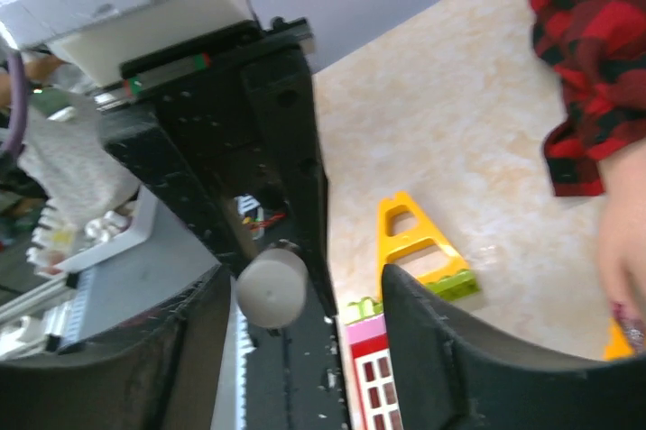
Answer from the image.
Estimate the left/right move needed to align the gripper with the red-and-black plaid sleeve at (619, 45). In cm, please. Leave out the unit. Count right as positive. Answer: +26
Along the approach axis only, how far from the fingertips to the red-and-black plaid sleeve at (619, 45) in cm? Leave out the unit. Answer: 24
